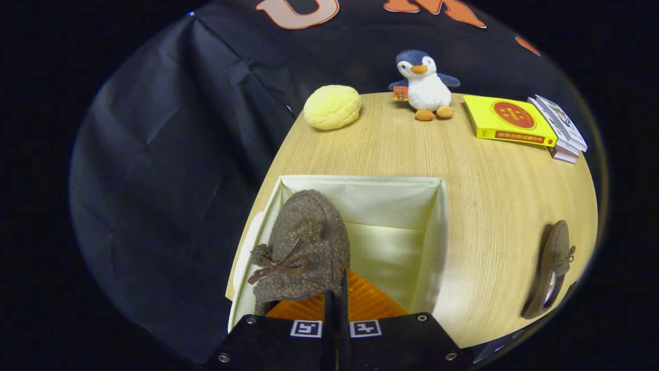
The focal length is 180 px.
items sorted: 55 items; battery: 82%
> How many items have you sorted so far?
55 items.
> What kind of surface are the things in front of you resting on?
They are resting on a table with a light wood-grain top.
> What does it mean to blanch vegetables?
Boil them briefly, then cool them in ice water.
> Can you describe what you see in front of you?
My gripper is holding a fuzzy brown shoe with a bow over an open, cream-coloured box. Around the box are a plush penguin, a pale yellow rounded object, some books and another brown shoe. Dark fabric hangs behind it all, with some orange letters near the top.
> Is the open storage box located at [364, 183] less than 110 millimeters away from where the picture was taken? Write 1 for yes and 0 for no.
0
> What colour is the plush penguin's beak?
The penguin's beak is orange.
